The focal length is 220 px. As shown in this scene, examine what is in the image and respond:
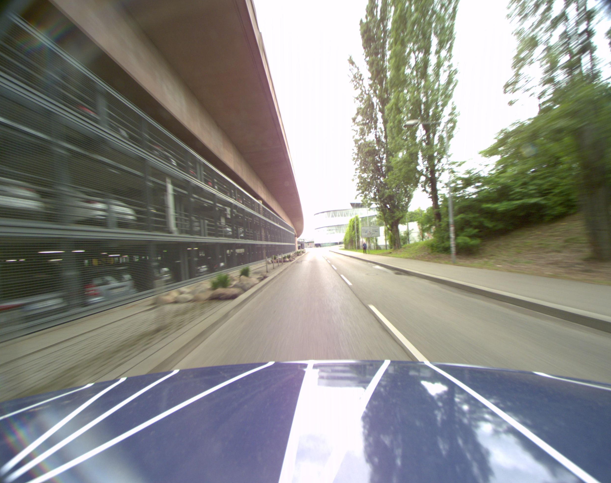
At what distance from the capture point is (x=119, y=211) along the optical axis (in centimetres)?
658

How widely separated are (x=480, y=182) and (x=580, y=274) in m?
8.91

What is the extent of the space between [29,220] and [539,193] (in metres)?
20.2

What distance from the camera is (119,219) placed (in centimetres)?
658

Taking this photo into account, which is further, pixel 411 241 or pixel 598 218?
pixel 411 241

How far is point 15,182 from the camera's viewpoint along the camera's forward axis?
4264 mm

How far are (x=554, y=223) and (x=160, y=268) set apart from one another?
1851 cm

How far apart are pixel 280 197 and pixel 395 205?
64.2ft

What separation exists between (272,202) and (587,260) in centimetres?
3075

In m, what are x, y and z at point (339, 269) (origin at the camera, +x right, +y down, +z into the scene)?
(2.41, 1.97, 15.63)

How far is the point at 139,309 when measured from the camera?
661 centimetres

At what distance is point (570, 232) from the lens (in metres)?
10.2

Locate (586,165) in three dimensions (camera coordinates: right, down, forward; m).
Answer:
(9.52, -2.57, 7.41)

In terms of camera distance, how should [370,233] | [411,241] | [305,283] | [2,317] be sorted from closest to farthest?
[2,317], [305,283], [411,241], [370,233]

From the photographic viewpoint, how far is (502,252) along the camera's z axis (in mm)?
12417

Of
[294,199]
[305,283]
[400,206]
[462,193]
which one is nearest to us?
[305,283]

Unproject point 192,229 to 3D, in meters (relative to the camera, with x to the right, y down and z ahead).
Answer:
(-5.02, -0.52, 10.19)

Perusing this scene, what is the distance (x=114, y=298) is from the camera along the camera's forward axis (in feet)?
23.8

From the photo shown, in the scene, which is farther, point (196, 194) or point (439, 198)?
point (439, 198)

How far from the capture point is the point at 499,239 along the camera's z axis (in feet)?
45.6

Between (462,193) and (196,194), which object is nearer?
(196,194)

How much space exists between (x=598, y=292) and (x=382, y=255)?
21.0m

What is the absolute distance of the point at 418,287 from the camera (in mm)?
8476
